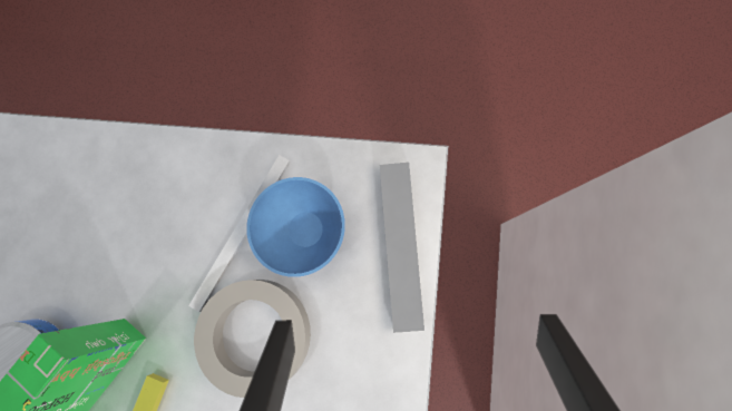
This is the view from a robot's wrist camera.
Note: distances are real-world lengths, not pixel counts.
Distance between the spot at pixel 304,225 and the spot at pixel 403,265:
11.8 cm
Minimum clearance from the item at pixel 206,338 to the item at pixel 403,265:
8.9 cm
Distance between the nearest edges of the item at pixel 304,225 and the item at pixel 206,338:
2.0 cm
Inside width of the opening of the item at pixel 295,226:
9.4 cm
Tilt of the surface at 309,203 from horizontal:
47 deg
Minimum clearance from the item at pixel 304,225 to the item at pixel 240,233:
2.2 cm
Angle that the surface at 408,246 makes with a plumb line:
90 deg
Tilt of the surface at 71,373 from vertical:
0 deg
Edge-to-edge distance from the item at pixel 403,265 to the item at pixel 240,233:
10.2 cm
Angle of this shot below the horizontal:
80 deg
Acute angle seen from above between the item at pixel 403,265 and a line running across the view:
86 deg
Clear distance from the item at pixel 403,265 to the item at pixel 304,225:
4.2 cm
